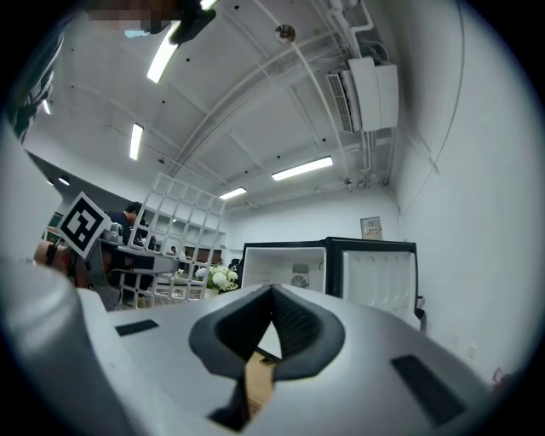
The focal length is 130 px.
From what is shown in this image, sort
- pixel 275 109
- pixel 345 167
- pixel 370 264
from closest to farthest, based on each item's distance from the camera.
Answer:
1. pixel 370 264
2. pixel 275 109
3. pixel 345 167

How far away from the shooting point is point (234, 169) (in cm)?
328.9

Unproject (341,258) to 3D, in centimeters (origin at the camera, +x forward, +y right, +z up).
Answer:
(31.7, 18.6, -10.3)

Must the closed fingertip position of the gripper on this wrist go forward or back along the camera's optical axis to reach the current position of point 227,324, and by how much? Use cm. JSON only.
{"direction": "back", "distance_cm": 4.5}

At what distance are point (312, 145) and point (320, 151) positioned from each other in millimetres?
212

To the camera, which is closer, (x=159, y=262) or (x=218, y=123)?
(x=159, y=262)

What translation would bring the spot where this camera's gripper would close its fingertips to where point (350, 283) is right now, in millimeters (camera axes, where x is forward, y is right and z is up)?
(194, 218, -119)

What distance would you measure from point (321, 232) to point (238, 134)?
292.7 cm

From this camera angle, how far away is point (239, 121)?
201.6 centimetres

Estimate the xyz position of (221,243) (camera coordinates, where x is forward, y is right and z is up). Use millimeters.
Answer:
(5055, -2116, -974)

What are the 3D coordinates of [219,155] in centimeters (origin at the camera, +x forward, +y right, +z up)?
(283.5, -132.5, 160.1)

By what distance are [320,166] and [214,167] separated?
2762mm

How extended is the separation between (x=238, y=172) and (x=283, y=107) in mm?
2070

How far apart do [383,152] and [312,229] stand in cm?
238.5

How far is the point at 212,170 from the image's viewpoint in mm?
3335

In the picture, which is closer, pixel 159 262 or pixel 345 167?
pixel 159 262

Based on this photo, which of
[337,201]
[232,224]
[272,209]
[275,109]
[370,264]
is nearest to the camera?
[370,264]

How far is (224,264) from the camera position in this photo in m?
4.758

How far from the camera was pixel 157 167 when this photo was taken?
303.2cm

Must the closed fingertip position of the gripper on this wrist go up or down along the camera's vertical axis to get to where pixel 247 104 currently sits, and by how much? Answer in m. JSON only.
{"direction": "up", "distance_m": 1.915}

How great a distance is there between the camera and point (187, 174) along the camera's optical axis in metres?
3.405

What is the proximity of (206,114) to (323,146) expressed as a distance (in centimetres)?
235.4

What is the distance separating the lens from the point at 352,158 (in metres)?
2.333

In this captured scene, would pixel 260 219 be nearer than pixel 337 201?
No

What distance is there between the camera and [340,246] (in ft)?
1.072

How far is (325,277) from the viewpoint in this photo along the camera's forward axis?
0.325 meters

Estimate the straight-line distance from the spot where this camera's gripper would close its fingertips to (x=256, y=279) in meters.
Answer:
0.564
